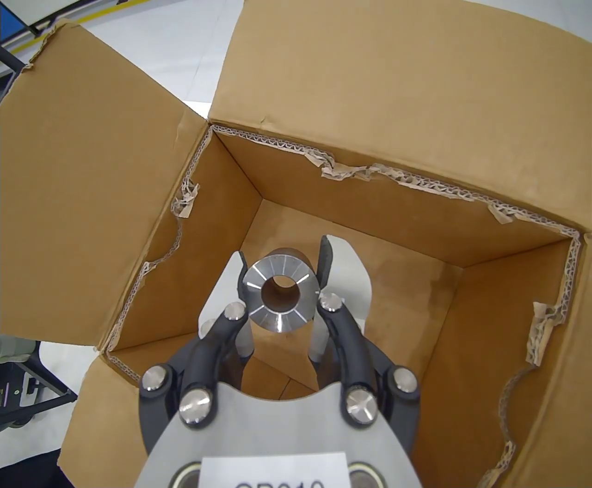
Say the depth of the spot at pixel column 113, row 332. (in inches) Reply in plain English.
Roughly 7.7 inches from the viewpoint.
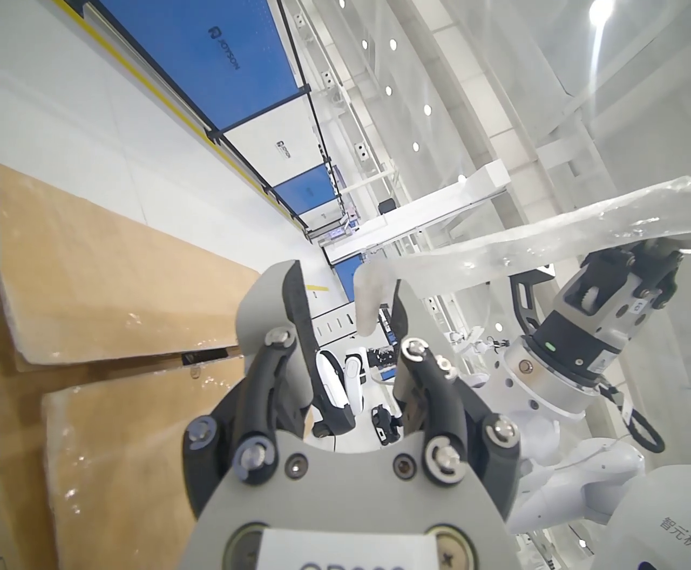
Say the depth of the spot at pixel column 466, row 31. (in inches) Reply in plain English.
Roughly 220.1 inches from the viewpoint.
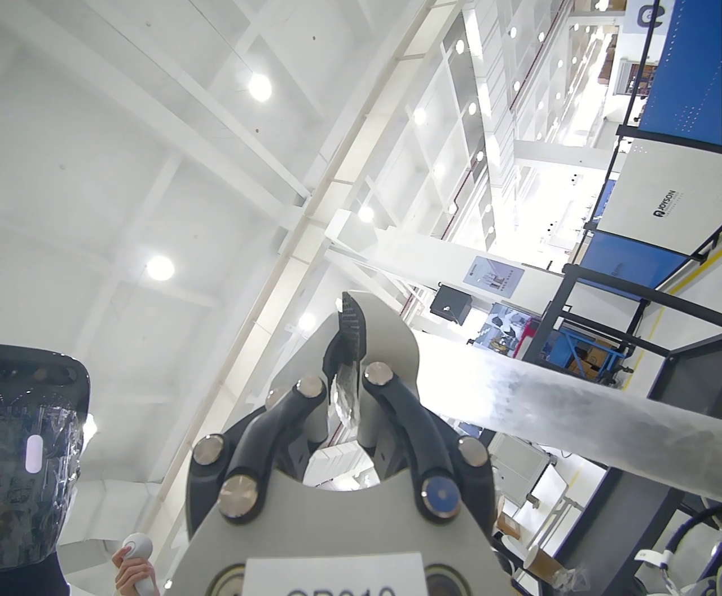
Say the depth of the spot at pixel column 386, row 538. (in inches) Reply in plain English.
Roughly 2.1 inches from the viewpoint.
